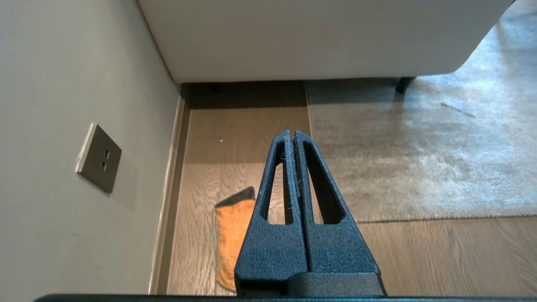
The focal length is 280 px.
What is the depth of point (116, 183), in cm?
48.2
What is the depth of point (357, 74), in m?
0.791
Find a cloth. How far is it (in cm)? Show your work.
Pixel: (233, 235)
Edges: (217, 282), (237, 192)
Size in pixels = sqrt((237 - 217)^2 + (282 - 192)^2) = 92 px
True size ≈ 23.6 cm
Distance from the camera = focal length * true size / size in pixels = 280 * 23.6 / 92 = 71.8 cm
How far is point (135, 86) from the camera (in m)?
0.568
